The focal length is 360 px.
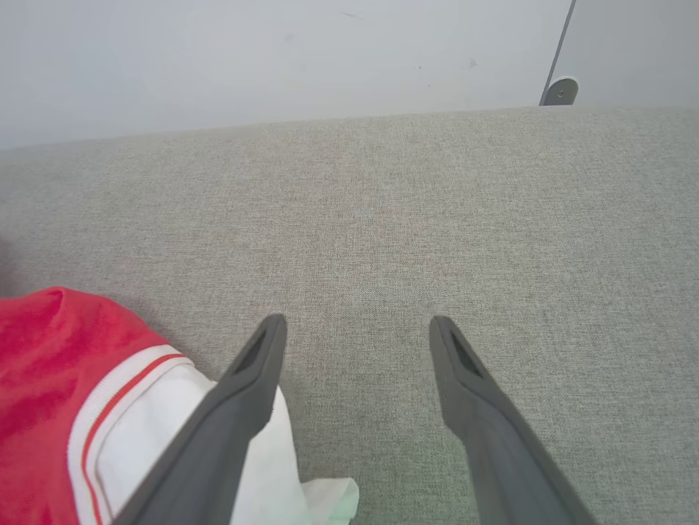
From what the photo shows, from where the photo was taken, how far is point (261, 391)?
83 mm

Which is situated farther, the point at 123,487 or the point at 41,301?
the point at 41,301

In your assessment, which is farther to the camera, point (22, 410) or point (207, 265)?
point (207, 265)

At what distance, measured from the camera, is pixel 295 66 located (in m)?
0.458

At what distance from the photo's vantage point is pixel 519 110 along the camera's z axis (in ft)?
1.039

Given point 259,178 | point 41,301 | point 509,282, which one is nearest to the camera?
point 41,301

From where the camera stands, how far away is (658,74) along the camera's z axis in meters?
0.472

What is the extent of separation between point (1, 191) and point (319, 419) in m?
0.347

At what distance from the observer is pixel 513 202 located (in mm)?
236

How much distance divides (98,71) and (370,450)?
0.548 m

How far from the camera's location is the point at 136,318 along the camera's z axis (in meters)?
0.184

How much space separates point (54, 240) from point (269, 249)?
0.160 m

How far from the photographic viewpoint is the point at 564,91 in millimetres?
494

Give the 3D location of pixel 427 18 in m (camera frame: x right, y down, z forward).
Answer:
(0.091, -0.284, 0.415)

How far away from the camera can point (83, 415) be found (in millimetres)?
141

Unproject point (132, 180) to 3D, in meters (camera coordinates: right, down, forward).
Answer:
(-0.171, -0.065, 0.285)

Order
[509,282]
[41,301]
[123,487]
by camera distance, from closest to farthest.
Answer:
1. [123,487]
2. [41,301]
3. [509,282]

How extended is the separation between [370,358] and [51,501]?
0.144 metres

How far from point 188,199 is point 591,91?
543 millimetres

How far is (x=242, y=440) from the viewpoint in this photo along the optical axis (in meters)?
0.075

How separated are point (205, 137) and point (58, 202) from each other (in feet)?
0.416

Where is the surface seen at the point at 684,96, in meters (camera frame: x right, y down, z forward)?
(0.480, -0.238, 0.494)
